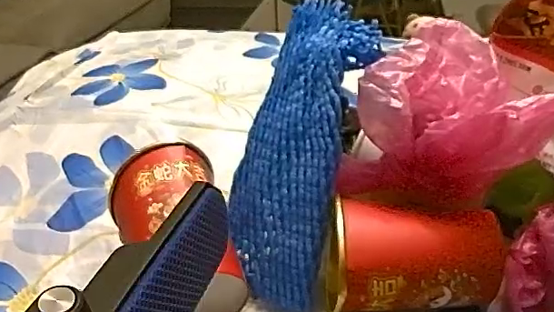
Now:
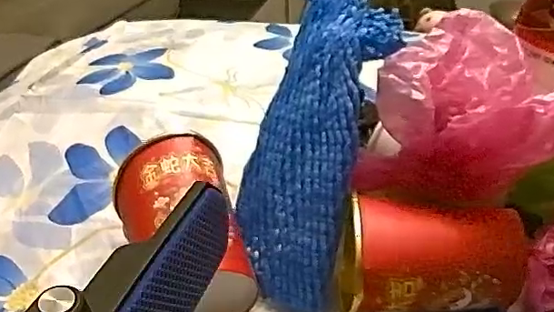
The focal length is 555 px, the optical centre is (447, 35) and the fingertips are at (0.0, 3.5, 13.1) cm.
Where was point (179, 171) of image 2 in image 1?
[171, 178]
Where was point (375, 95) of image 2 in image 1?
[357, 102]
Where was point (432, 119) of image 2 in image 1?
[410, 126]
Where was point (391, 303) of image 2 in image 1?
[374, 301]
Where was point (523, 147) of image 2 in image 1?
[498, 151]
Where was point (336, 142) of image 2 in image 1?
[320, 148]
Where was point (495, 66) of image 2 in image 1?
[470, 74]
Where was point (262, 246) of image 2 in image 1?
[252, 249]
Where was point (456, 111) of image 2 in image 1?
[433, 118]
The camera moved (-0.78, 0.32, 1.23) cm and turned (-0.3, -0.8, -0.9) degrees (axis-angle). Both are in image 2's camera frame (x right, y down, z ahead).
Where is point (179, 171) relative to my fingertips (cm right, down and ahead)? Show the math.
Match in image 1: (171, 178)
Lens distortion: too large to triangulate
Depth by eye ≈ 24.5 cm
Right of the camera ≈ -13.2 cm
Down from the camera ≈ 6.7 cm
Offset = (right, down, depth) - fingertips = (-13.2, 6.7, 24.5) - (0.0, 3.5, 13.1) = (-13.2, 3.2, 11.4) cm
Between the fingers? no
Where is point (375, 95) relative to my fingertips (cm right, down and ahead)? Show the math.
Match in image 1: (357, 102)
Lens distortion: small
With the camera's turn undone = (357, 102) rotated by (0.3, 0.8, 0.9) degrees = (364, 98)
Parallax in x = 364 - 375 = -11 px
Pixels from centre = 364 - 447 = -83 px
Depth = (focal length · move right - pixels from centre · move ahead) / parallax = (555 · (-0.78) - (-83) · 1.23) / (-11) = (-432.9 - (-102.09)) / (-11) = -330.81 / (-11) = 30.1 cm
Right of the camera = (x - centre x) · depth / focal length = (375 - 447) · 30.1 / 555 = -3.9 cm
Down from the camera = (y - centre y) · depth / focal length = (95 - 35) · 30.1 / 555 = 3.3 cm
Offset = (right, down, depth) - fingertips = (-3.9, 3.3, 30.1) - (0.0, 3.5, 13.1) = (-3.9, -0.2, 17.0) cm
Between the fingers? no
